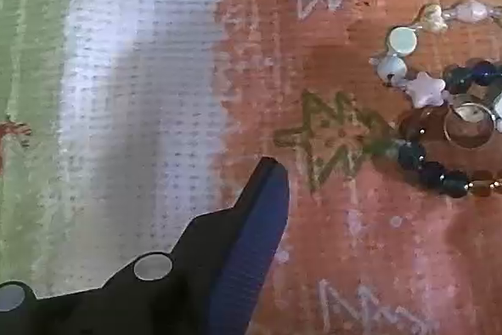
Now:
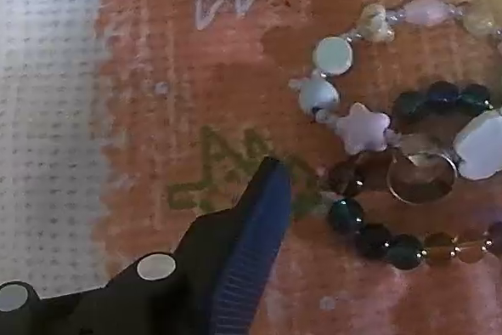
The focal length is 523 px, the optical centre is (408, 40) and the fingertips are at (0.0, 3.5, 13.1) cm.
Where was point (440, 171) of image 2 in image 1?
[482, 126]
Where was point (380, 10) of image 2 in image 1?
[437, 9]
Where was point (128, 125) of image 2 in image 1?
[243, 87]
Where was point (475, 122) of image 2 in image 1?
out of view
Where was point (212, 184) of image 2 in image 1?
[310, 130]
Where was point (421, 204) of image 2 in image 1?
[468, 149]
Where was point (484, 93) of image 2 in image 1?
out of view
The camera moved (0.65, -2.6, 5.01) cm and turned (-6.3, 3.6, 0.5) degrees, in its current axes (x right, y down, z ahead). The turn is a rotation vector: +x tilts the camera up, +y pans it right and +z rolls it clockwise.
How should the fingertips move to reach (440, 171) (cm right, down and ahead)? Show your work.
Same point in image 1: (482, 126)
Lens distortion: small
With the camera's turn undone = (482, 126) rotated by (6.3, -3.6, -0.5) degrees = (449, 67)
Shift in y = 67 - 171 = -104 px
Pixels from centre = 67 - 40 = 27 px
Depth = (focal length * move down - pixels from centre * move ahead) / shift = (523 * (-2.6) - 27 * 5.01) / (-104) = (-1359.8 - 135.27) / (-104) = -1495.07 / (-104) = 14.4 cm
Right of the camera = (x - centre x) * depth / focal length = (440 - 408) * 14.4 / 523 = 0.9 cm
Down from the camera = (y - centre y) * depth / focal length = (171 - 40) * 14.4 / 523 = 3.6 cm
From the fingertips = (right, down, depth) - fingertips = (0.9, 3.6, 14.4) - (0.0, 3.5, 13.1) = (0.9, 0.1, 1.3) cm
Would the fingertips close on that exact spot? maybe
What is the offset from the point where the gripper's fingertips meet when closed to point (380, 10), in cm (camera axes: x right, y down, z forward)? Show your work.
Same point in image 1: (437, 9)
Lens distortion: small
With the camera's turn undone = (437, 9) rotated by (6.3, -3.6, -0.5) degrees = (404, -49)
Shift in y = -49 - 10 = -59 px
Pixels from centre = -49 - 40 = -89 px
Depth = (focal length * move down - pixels from centre * move ahead) / shift = (523 * (-2.6) - (-89) * 5.01) / (-59) = (-1359.8 - (-445.89)) / (-59) = -913.91 / (-59) = 15.5 cm
Right of the camera = (x - centre x) * depth / focal length = (380 - 408) * 15.5 / 523 = -0.8 cm
Down from the camera = (y - centre y) * depth / focal length = (10 - 40) * 15.5 / 523 = -0.9 cm
From the fingertips = (right, down, depth) - fingertips = (-0.8, -0.9, 15.5) - (0.0, 3.5, 13.1) = (-0.8, -4.4, 2.4) cm
Would the fingertips close on that exact spot? no
